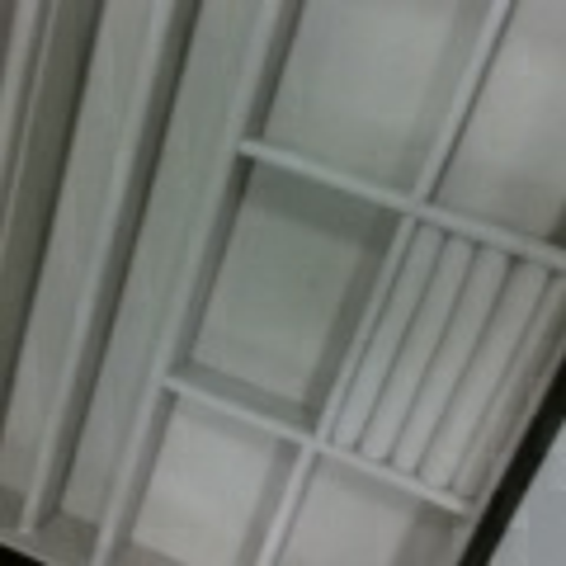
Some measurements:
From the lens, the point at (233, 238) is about 9.2 in away.
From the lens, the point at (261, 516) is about 10.1 in away.
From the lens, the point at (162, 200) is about 9.3 in away.
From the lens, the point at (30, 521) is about 10.2 in away.
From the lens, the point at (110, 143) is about 9.1 in away.
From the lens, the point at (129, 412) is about 10.2 in away.
